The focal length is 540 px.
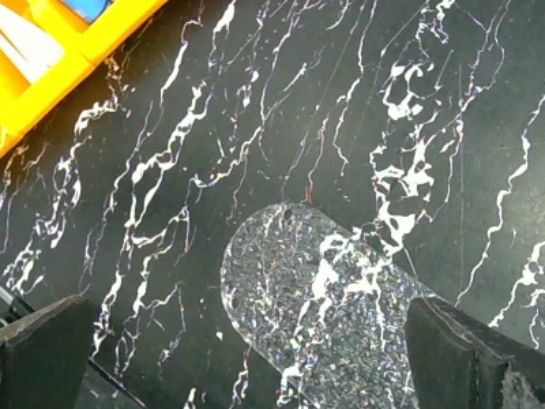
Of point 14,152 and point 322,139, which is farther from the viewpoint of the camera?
point 14,152

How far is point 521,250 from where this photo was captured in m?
0.329

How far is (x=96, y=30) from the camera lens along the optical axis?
0.509 meters

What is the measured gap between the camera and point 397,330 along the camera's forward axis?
14.21 inches

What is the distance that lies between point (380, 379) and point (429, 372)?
0.251 metres

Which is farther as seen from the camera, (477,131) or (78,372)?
(477,131)

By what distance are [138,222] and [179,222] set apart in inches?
1.98

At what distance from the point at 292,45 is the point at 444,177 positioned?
170 millimetres

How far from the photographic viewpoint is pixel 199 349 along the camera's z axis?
0.444 meters

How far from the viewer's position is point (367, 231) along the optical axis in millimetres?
385

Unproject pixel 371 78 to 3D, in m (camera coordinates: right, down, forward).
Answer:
(0.073, -0.092, 0.403)

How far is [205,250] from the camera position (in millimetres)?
457

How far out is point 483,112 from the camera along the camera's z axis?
1.170 feet

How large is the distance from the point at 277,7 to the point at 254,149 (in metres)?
0.120

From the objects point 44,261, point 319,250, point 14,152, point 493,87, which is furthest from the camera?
point 14,152

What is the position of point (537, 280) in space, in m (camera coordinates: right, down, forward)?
(0.162, 0.046, 0.322)

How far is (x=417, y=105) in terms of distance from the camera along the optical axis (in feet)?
1.250

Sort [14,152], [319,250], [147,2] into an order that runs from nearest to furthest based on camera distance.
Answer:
[319,250] < [147,2] < [14,152]

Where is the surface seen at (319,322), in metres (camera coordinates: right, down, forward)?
(0.035, 0.087, 0.392)

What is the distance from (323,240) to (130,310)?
0.675 ft

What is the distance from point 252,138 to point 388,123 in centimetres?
11.7

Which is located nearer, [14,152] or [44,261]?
[44,261]

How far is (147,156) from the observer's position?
0.510 metres
